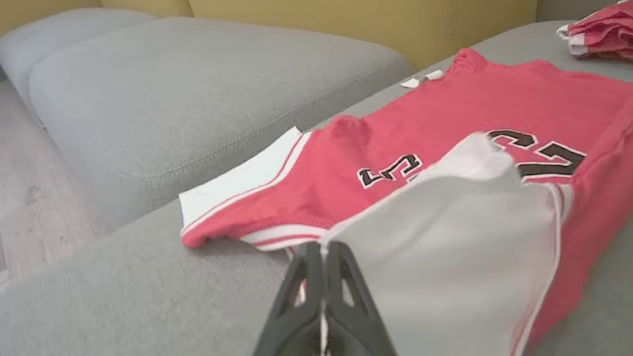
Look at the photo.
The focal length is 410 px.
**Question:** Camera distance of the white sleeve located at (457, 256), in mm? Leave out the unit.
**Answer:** 152

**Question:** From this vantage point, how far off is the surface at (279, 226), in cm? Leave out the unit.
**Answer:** 27.2

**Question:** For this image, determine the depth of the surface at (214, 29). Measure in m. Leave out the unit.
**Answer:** 1.052

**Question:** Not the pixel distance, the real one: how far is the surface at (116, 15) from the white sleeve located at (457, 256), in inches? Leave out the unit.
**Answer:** 75.1

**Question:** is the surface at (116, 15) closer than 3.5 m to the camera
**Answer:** Yes

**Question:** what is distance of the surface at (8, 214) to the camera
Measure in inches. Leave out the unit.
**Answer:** 47.6

